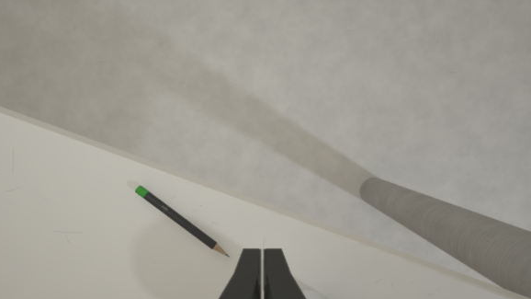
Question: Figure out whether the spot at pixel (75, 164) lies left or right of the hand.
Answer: I'm going with left.

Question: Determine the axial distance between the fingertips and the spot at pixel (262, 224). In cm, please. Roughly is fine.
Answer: Close to 13 cm.

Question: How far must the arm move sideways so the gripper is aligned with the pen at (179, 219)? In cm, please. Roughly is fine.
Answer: Something like 7 cm left.

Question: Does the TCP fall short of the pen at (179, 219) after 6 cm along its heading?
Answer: yes

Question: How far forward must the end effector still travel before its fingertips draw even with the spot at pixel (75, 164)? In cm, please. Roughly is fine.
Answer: The spot at pixel (75, 164) is 13 cm ahead.

